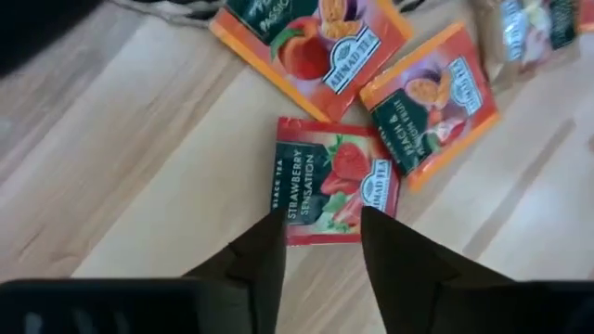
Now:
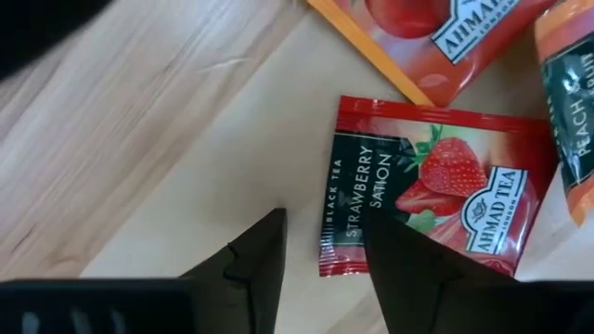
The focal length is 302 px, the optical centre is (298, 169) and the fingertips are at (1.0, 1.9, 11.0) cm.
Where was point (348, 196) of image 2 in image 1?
[288, 186]
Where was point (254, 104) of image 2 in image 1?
[214, 126]
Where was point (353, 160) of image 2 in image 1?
[289, 160]
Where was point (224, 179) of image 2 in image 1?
[195, 182]
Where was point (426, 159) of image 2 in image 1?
[335, 157]
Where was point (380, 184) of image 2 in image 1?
[309, 176]
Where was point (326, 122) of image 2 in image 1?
[263, 136]
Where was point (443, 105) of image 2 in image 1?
[336, 121]
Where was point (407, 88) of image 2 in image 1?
[313, 111]
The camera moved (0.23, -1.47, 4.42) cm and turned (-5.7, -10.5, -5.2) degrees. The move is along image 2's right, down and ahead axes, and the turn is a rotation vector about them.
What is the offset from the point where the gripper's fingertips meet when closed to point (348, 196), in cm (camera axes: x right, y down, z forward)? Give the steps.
Match in image 1: (288, 186)
Lens distortion: small
With the camera's turn undone = (288, 186) rotated by (5.7, 10.5, 5.2) degrees = (344, 157)
Disparity in y = 157 - 196 = -39 px
Pixels from centre = 157 - 169 = -12 px
Depth = (focal length * move down - pixels from centre * move ahead) / disparity = (302 * (-1.47) - (-12) * 4.42) / (-39) = (-443.94 - (-53.04)) / (-39) = -390.9 / (-39) = 10.0 cm
Right of the camera = (x - centre x) * depth / focal length = (348 - 298) * 10.0 / 302 = 1.7 cm
Down from the camera = (y - centre y) * depth / focal length = (196 - 169) * 10.0 / 302 = 0.9 cm
Offset = (right, down, depth) - fingertips = (1.7, 0.9, 10.0) - (1.0, 1.9, 11.0) = (0.7, -1.0, -1.0) cm
If I closed now, would that point be between the fingertips? maybe
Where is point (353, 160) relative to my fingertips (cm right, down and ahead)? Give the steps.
Match in image 1: (289, 160)
Lens distortion: small
With the camera's turn undone = (289, 160) rotated by (5.7, 10.5, 5.2) degrees = (347, 131)
Disparity in y = 131 - 160 = -29 px
Pixels from centre = 131 - 169 = -38 px
Depth = (focal length * move down - pixels from centre * move ahead) / disparity = (302 * (-1.47) - (-38) * 4.42) / (-29) = (-443.94 - (-167.96)) / (-29) = -275.98 / (-29) = 9.5 cm
Right of the camera = (x - centre x) * depth / focal length = (353 - 298) * 9.5 / 302 = 1.7 cm
Down from the camera = (y - centre y) * depth / focal length = (160 - 169) * 9.5 / 302 = -0.3 cm
Offset = (right, down, depth) - fingertips = (1.7, -0.3, 9.5) - (1.0, 1.9, 11.0) = (0.7, -2.2, -1.5) cm
If I closed now, would that point be between the fingertips? no
